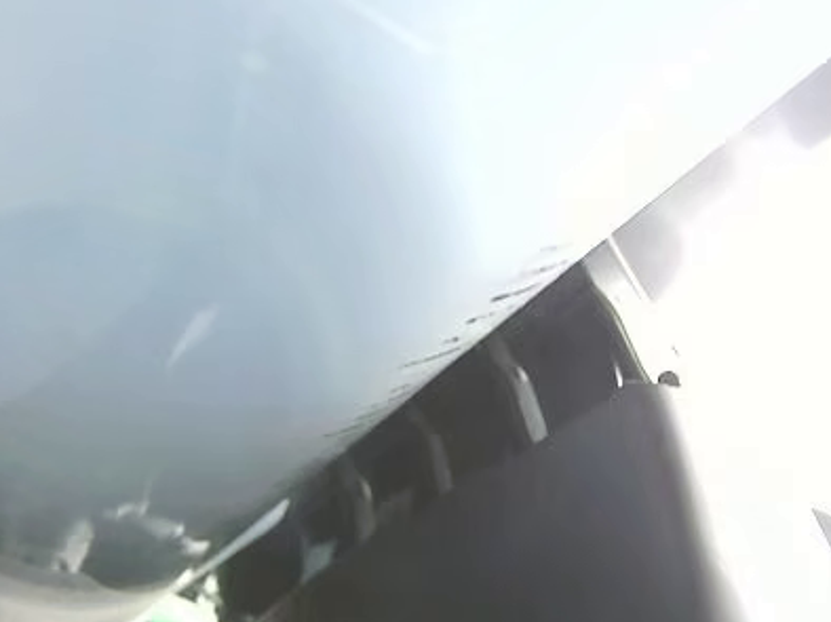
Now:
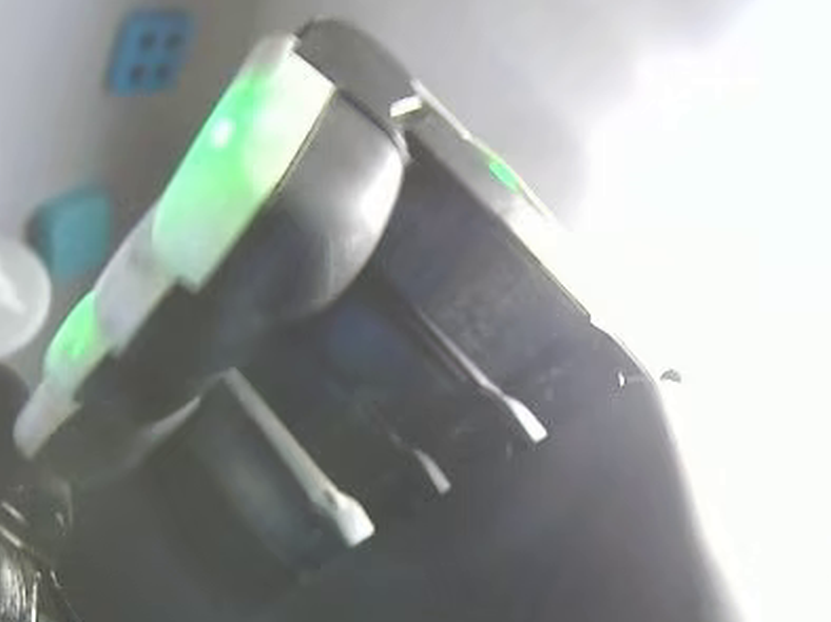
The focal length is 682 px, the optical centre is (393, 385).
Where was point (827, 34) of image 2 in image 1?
out of view
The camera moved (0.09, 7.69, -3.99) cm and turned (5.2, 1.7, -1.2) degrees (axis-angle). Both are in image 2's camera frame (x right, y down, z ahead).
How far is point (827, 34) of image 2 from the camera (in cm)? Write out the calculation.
Same point in image 1: out of view, so can't triangulate
Depth ≈ 28.8 cm
